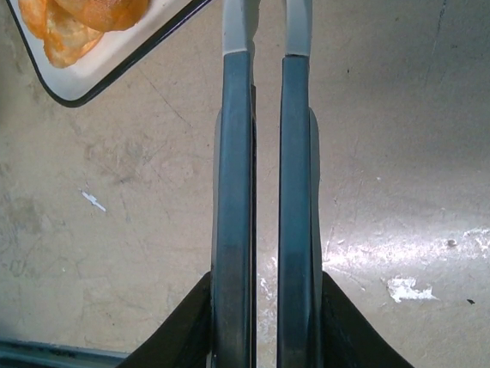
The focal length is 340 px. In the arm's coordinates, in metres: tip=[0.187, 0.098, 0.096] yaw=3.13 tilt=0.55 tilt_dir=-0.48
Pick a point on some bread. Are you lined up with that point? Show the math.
Bread: at (105, 0)
Going straight down, the gripper lands at: (355, 197)
Gap right in the image ≈ -0.132 m
Gap up in the image ≈ 0.104 m
Image right, in the arm's axes = (cos(yaw), sin(yaw)) = (cos(3.13), sin(3.13)) = (-1.000, 0.012)
Image up, in the arm's axes = (-sin(yaw), cos(yaw)) = (-0.012, -1.000)
Move = gap right × image right + gap up × image up = -0.132 × (-1.000, 0.012) + 0.104 × (-0.012, -1.000) = (0.131, -0.106) m
Goal = tip + move = (0.187, 0.098) + (0.131, -0.106) = (0.318, -0.008) m
Length of the move = √(0.131² + (-0.106)²) = 0.169 m
Lined up (within 0.02 m)? 0.169 ≥ 0.02, so no
